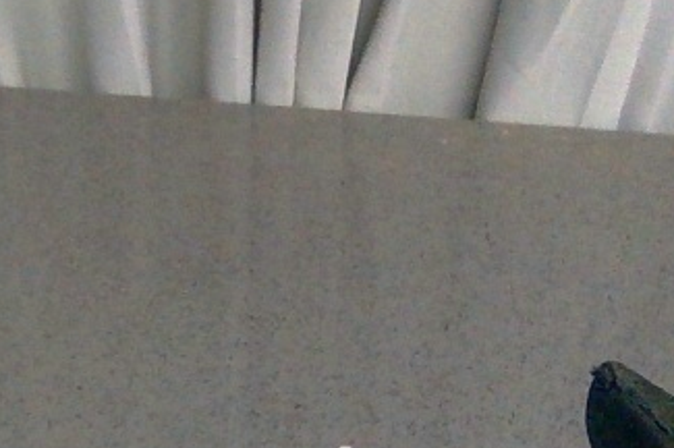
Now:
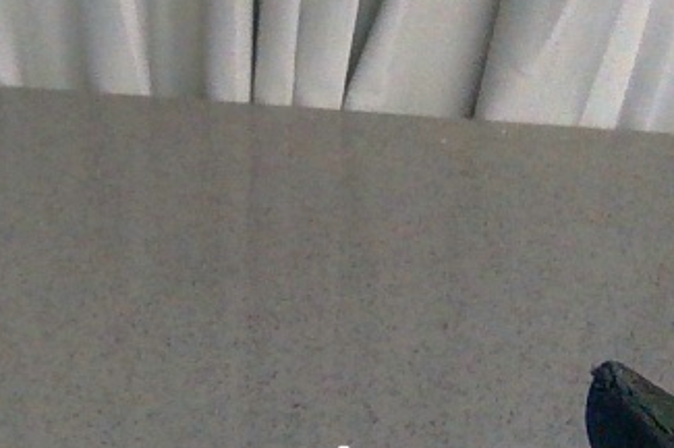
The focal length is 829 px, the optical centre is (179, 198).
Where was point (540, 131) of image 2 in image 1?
[540, 132]
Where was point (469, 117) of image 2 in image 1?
[471, 118]
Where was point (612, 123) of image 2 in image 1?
[614, 124]
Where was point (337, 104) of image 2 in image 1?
[338, 105]
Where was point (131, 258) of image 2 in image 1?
[132, 258]
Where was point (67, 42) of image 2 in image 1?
[68, 42]
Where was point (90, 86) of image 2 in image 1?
[91, 86]
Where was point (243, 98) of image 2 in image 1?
[244, 99]
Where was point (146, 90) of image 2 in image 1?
[146, 90]
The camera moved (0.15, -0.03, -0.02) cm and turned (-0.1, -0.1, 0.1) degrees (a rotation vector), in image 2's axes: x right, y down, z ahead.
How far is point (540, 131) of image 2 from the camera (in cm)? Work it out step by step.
Match in image 1: (540, 132)
Lens distortion: small
Without the rotation = (540, 132) rotated by (0.1, 0.1, -0.1) degrees = (542, 130)
Parallax in x = 542 - 540 = 2 px, too small to triangulate
Depth: about 64.1 cm
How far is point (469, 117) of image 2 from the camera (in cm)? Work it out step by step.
Match in image 1: (471, 118)
Lens distortion: small
Without the rotation = (471, 118) rotated by (0.1, 0.1, -0.1) degrees = (473, 116)
Parallax in x = 473 - 469 = 4 px, too small to triangulate
Depth: about 67.7 cm
